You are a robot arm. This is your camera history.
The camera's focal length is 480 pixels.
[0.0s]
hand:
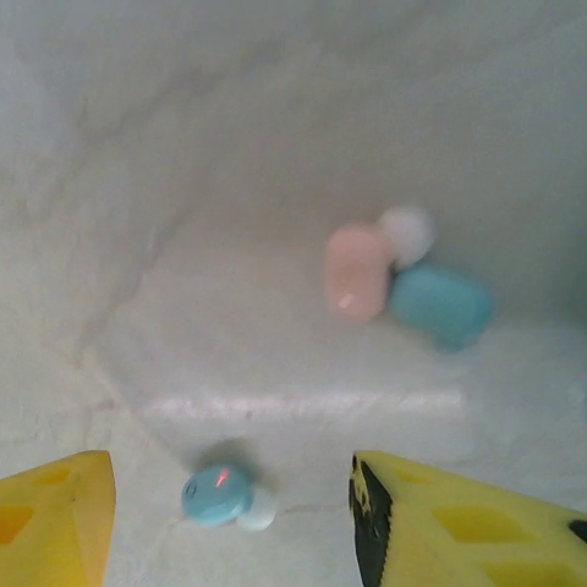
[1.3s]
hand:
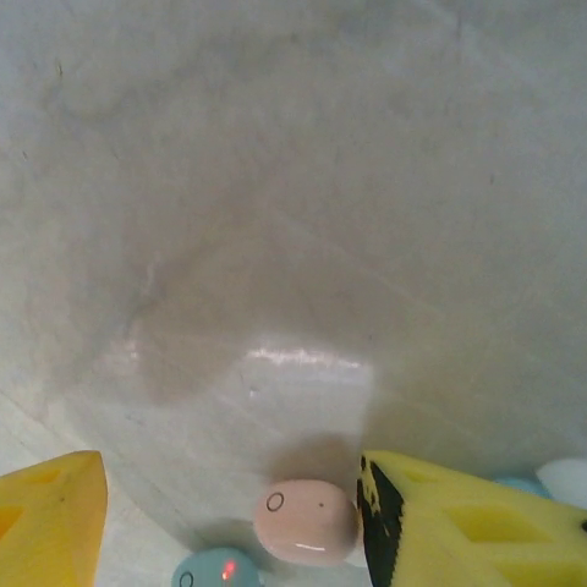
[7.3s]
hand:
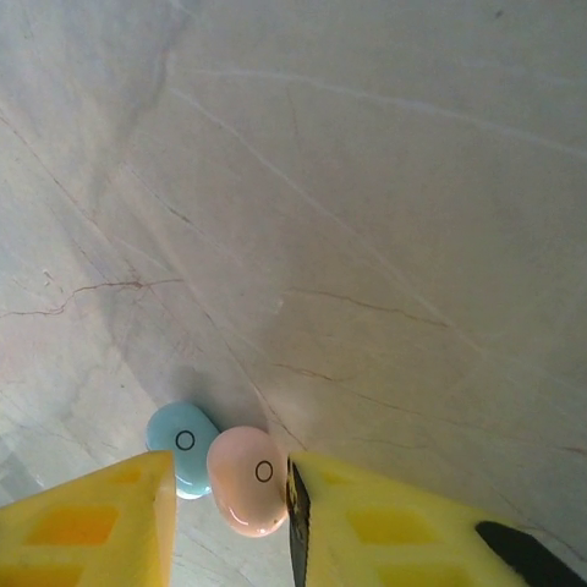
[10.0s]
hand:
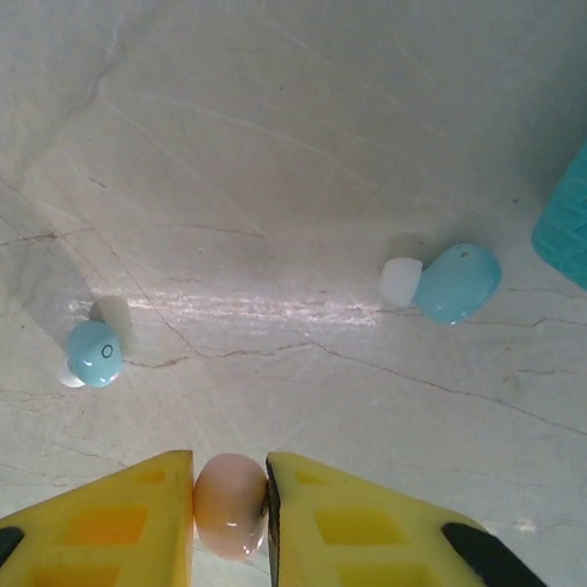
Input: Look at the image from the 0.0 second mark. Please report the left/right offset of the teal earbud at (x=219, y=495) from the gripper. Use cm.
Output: 0.3 centimetres to the left
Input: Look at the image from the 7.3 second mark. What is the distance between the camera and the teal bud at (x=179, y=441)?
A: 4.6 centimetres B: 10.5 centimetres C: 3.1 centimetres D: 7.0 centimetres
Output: B: 10.5 centimetres
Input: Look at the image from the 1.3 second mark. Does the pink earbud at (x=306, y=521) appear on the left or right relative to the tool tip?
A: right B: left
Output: A: right
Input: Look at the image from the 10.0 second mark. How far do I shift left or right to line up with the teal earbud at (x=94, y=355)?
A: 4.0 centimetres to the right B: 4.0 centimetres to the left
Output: B: 4.0 centimetres to the left
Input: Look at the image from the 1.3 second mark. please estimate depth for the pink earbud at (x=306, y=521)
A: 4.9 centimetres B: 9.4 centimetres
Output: B: 9.4 centimetres
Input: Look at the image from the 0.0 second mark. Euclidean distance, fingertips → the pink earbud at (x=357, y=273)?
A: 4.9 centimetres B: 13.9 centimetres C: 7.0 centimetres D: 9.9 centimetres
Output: A: 4.9 centimetres
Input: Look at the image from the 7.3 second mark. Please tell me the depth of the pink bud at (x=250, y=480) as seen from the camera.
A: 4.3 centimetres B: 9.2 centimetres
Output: B: 9.2 centimetres
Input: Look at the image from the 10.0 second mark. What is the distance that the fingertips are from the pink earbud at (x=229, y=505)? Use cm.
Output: 0.7 centimetres
